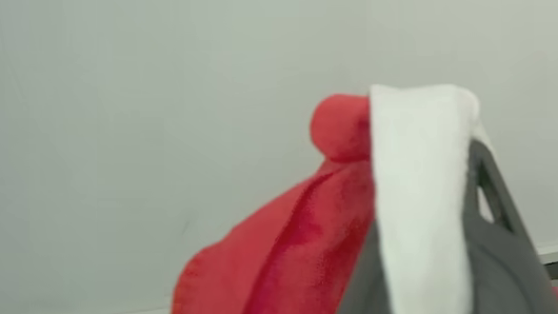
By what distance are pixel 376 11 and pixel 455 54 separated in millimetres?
111

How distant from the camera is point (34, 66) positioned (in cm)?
60.1

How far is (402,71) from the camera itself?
0.591 m

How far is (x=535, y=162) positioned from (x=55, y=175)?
595 millimetres

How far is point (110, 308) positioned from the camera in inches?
30.72

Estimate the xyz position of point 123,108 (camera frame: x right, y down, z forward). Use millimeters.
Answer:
(-162, -55, 625)

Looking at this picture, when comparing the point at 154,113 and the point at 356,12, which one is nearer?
the point at 356,12

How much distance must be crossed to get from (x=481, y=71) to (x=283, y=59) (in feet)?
0.778

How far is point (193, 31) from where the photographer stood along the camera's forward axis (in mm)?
576

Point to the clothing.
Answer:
(419,209)

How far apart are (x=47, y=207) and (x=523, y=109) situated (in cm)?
58.7

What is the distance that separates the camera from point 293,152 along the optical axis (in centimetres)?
65.2

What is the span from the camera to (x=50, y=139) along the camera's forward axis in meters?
0.645

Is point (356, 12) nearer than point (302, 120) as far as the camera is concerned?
Yes

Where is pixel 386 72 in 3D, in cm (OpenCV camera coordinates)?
(12.3, -9.9, 59.2)

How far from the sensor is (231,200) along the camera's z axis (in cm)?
68.9

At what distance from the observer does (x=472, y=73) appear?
590mm
